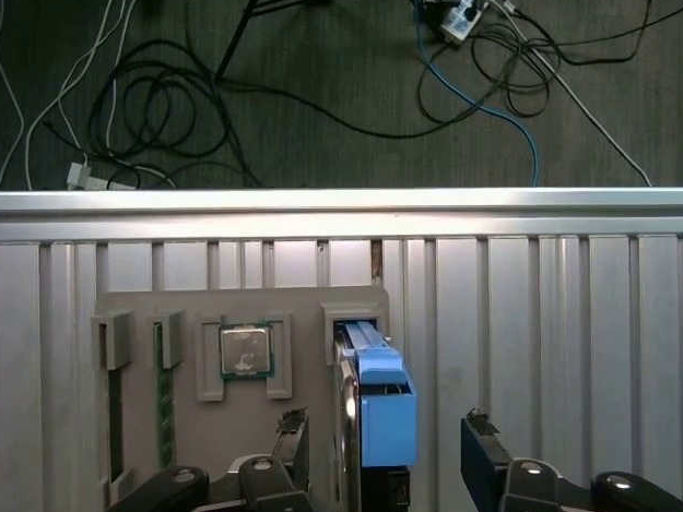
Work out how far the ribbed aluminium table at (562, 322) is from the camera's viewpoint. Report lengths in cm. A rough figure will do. 32 cm, roughly.
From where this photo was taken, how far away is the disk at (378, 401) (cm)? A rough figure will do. Its depth is about 16 cm.
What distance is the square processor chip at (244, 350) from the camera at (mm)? About 292 mm.
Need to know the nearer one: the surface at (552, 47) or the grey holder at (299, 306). Going with the grey holder at (299, 306).
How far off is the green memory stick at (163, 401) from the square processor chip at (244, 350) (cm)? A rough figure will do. Around 6 cm.
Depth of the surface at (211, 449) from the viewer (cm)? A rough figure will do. About 30 cm from the camera.
